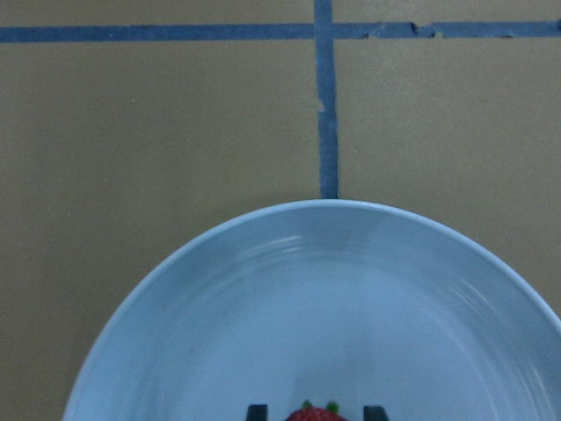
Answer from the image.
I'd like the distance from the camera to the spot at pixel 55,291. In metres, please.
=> Approximately 0.184 metres.
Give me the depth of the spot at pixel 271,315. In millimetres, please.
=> That's 178 millimetres.
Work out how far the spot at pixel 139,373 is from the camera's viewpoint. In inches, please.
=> That's 6.4 inches.
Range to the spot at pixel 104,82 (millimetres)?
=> Depth: 209 millimetres.
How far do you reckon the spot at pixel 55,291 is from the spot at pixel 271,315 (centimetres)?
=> Around 9.8 centimetres, point to point.
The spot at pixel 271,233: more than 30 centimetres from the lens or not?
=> No
